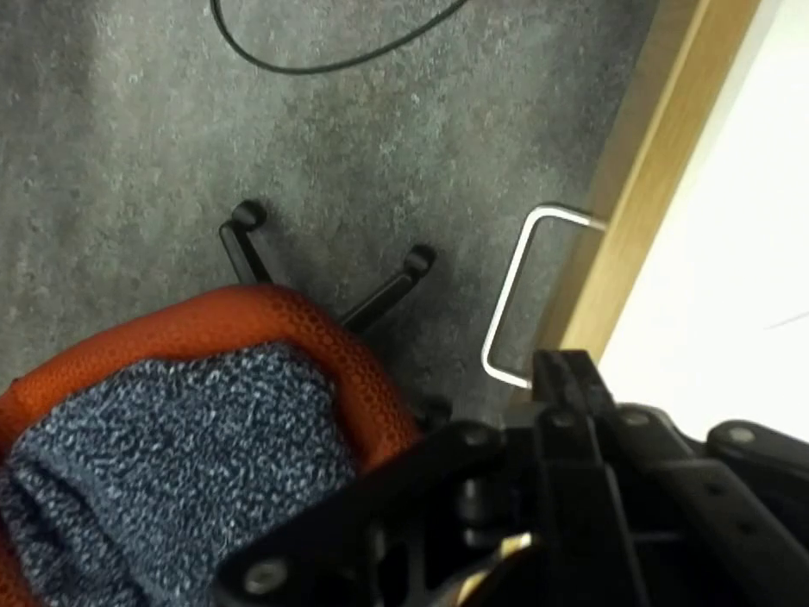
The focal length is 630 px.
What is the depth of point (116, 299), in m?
1.461
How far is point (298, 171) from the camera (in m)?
1.219
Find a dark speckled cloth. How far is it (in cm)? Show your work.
Pixel: (176, 459)
Endpoints: (23, 569), (332, 406)
Size in pixels = √((332 − 23)² + (569 − 406)²) = 349 px
Physical size ≈ 42.8 cm
Distance from the camera = focal length × physical size ÷ size in pixels = 630 × 42.8 ÷ 349 = 77.3 cm
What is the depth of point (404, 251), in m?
1.222
